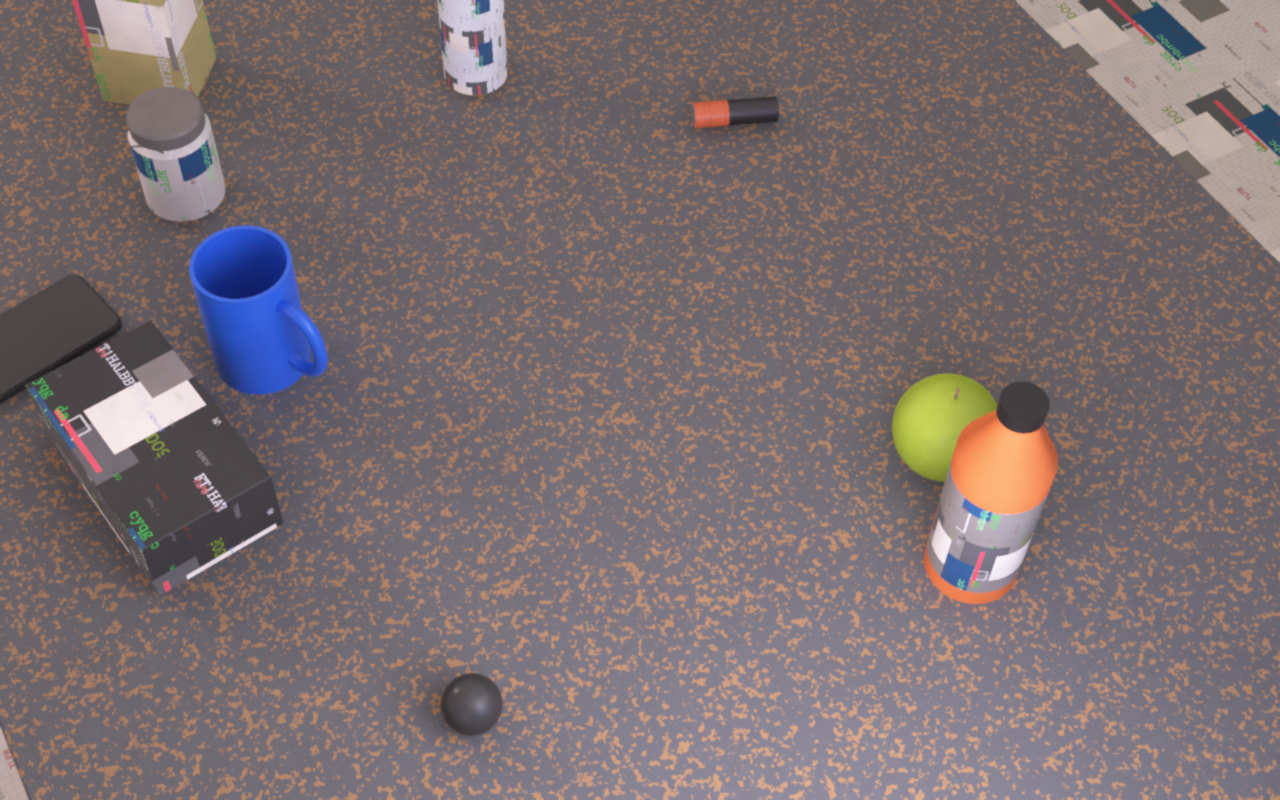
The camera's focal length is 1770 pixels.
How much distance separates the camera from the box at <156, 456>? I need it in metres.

Estimated at 1.19 m.

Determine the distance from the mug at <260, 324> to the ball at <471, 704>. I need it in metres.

Around 0.32 m, point to point.

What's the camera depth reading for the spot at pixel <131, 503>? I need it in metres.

The depth is 1.17 m.

